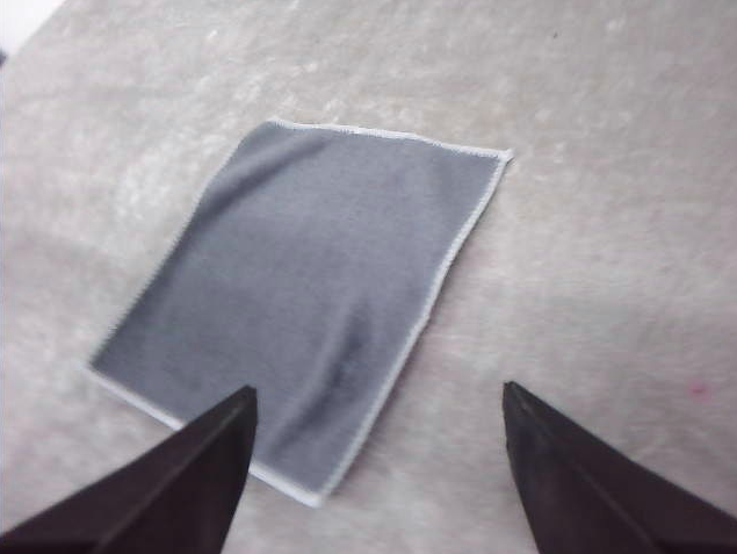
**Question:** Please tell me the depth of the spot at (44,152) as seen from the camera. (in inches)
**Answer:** 23.5

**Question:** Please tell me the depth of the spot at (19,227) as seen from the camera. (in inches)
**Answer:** 20.9

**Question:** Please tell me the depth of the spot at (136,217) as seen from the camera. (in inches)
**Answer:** 18.3

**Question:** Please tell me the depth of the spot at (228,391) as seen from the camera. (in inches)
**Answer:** 12.9

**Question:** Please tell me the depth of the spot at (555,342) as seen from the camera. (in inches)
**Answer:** 10.6

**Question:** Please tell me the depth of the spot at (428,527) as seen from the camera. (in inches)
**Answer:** 9.7

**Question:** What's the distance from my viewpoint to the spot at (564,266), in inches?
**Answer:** 11.3

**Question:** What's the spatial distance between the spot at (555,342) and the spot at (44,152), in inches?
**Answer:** 23.2

